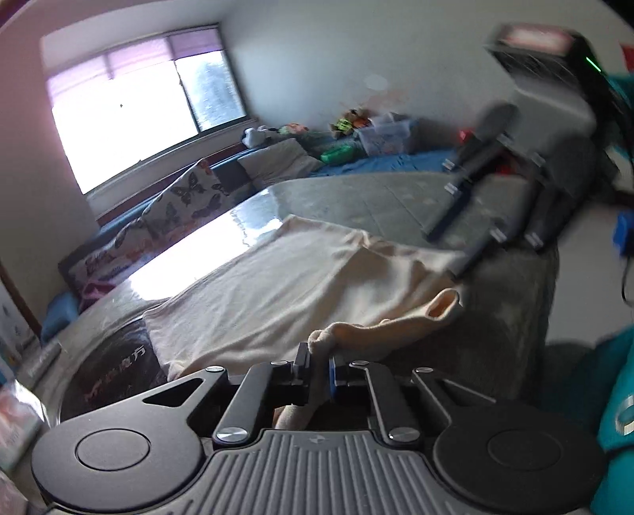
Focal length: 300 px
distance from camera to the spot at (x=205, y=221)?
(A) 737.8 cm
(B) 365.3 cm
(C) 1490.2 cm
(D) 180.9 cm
(D) 180.9 cm
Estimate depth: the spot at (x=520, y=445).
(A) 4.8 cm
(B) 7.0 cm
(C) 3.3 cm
(A) 4.8 cm
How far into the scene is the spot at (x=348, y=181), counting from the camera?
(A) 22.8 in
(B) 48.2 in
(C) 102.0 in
(A) 22.8 in
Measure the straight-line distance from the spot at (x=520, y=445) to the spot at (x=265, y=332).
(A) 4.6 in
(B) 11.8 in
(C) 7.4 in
(C) 7.4 in
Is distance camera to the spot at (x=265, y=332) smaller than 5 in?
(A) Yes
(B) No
(B) No
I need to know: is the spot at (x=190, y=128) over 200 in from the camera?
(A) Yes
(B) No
(B) No
